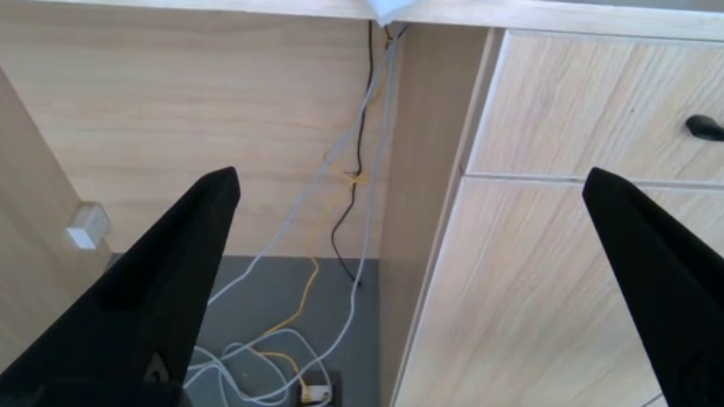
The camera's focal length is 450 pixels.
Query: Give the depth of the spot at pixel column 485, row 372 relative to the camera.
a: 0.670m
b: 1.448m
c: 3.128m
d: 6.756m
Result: a
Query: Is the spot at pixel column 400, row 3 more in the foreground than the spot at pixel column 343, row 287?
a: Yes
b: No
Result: a
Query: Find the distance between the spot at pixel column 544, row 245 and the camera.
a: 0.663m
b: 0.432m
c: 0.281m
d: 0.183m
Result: b
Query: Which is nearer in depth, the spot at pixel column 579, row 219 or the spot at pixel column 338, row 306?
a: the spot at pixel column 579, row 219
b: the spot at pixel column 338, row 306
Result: a
